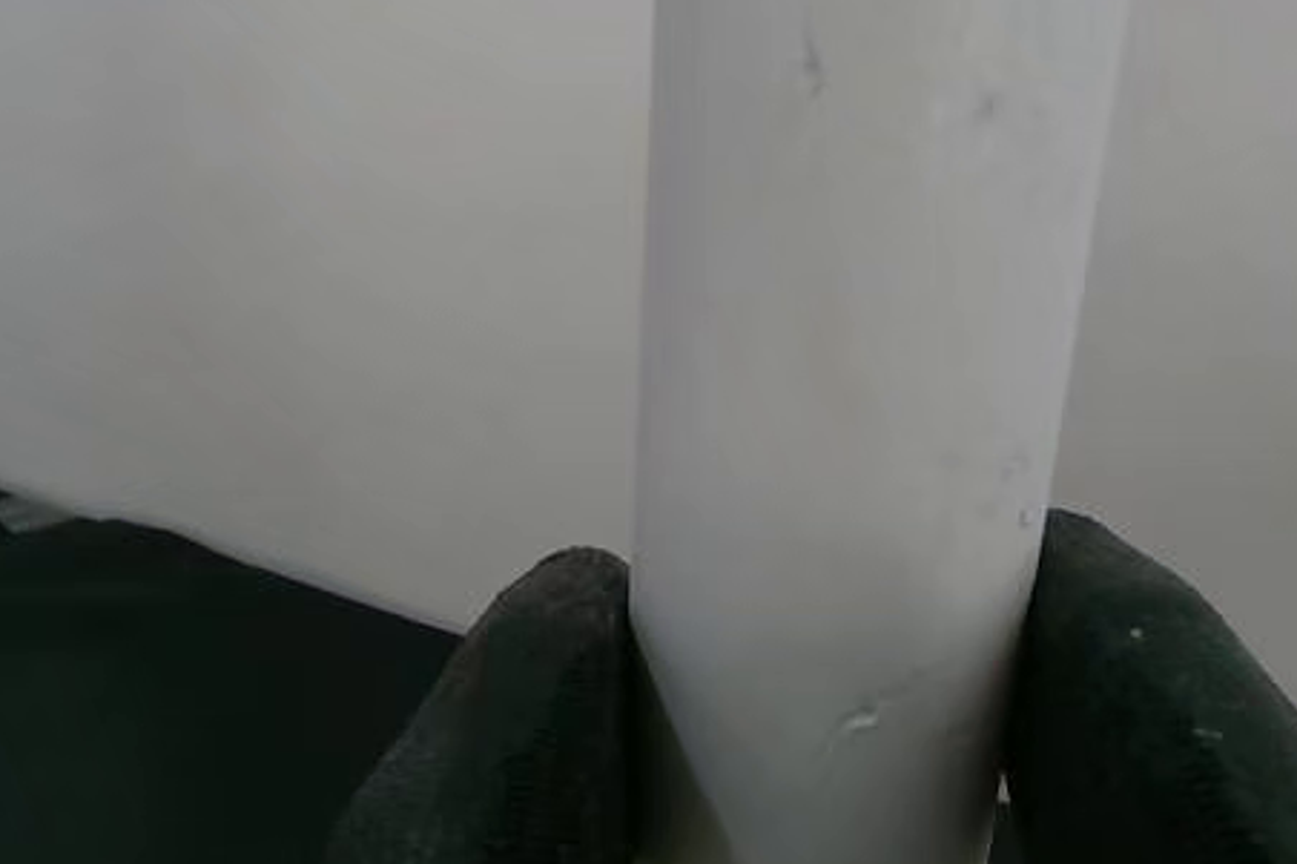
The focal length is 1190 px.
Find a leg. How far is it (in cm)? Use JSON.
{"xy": [865, 259], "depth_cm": 6.8}
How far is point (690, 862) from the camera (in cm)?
8.3
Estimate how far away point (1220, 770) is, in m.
0.063
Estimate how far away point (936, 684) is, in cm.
7.7
